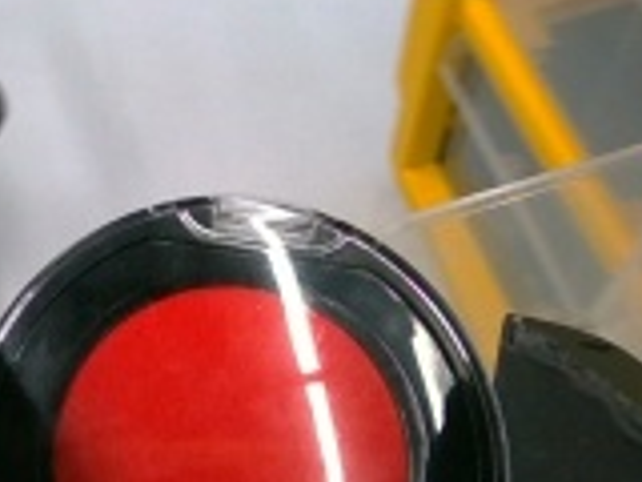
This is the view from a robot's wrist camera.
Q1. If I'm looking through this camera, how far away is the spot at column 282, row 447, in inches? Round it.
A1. Estimated at 3 in.

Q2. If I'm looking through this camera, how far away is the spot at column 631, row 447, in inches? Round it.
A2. Estimated at 3 in.

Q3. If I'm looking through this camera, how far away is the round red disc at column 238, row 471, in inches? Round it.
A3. Estimated at 3 in.

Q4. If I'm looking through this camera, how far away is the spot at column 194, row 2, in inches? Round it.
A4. Estimated at 19 in.

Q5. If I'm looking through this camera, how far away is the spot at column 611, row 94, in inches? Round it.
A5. Estimated at 10 in.

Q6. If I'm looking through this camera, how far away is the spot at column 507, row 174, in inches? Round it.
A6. Estimated at 12 in.

